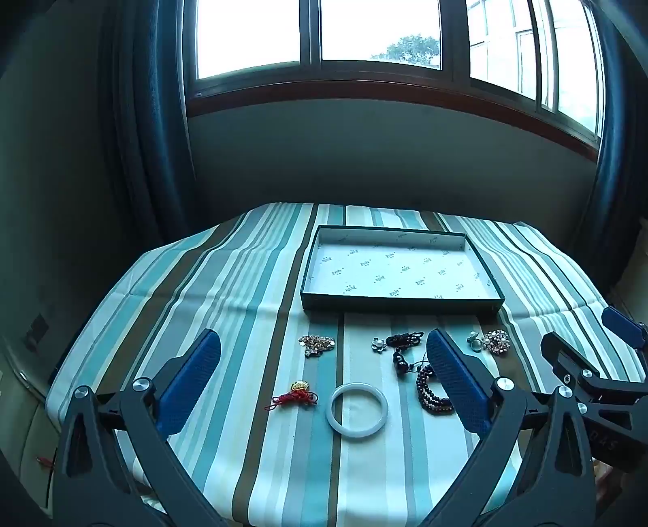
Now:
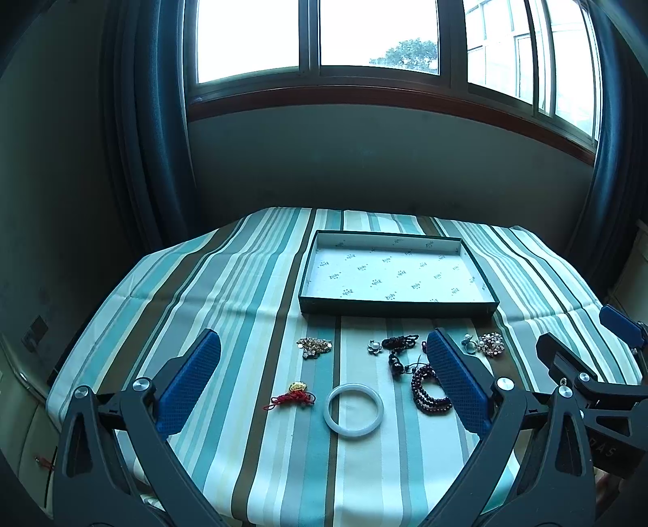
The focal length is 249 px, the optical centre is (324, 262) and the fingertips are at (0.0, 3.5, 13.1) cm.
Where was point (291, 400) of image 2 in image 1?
[293, 399]
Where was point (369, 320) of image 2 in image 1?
[373, 317]
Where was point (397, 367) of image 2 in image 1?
[401, 365]
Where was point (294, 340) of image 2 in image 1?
[296, 338]
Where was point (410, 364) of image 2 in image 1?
[415, 362]
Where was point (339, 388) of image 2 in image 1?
[342, 387]
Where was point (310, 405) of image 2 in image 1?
[313, 405]
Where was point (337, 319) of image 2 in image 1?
[341, 316]
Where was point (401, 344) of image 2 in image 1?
[405, 341]
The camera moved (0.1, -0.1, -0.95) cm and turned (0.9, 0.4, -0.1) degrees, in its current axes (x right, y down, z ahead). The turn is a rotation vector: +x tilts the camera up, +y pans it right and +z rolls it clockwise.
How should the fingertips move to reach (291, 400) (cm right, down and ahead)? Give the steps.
Match in image 1: (293, 399)
Lens distortion: too large to triangulate
Depth ≈ 26.1 cm
Right of the camera ≈ -3.8 cm
Down from the camera ≈ 16.3 cm
From the fingertips = (right, down, depth) − fingertips = (-3.8, 16.3, 26.1) − (0.0, 3.5, 13.1) = (-3.8, 12.8, 13.0) cm
Between the fingers? no
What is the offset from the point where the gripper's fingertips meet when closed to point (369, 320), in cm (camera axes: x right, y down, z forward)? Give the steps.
Match in image 1: (373, 317)
Lens distortion: small
Corrected for the turn = (373, 317) rotated by (-0.9, -0.4, 0.1) degrees = (371, 321)
Shift in x = 371 − 369 = 2 px, too small to triangulate
Depth ≈ 36.8 cm
Right of the camera ≈ 6.9 cm
Down from the camera ≈ 8.9 cm
From the fingertips = (right, down, depth) − fingertips = (6.9, 8.9, 36.8) − (0.0, 3.5, 13.1) = (6.9, 5.4, 23.7) cm
Between the fingers? no
